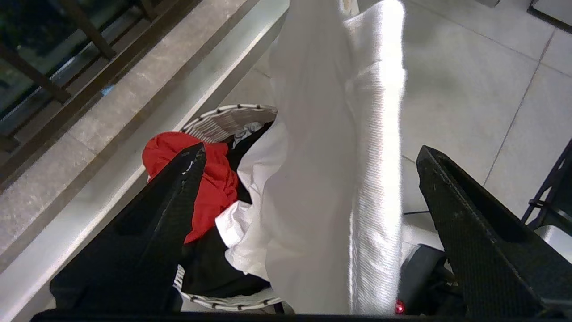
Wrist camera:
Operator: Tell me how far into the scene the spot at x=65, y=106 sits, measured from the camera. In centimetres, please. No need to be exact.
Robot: 58 centimetres
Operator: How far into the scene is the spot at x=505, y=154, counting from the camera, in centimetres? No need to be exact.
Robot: 91 centimetres
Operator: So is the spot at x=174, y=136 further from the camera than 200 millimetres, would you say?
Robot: Yes
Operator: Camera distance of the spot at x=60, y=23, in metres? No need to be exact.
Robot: 0.58 metres
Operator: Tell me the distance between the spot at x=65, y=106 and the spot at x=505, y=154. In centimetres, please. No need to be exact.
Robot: 119 centimetres
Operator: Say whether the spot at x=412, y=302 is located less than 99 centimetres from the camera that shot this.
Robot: Yes
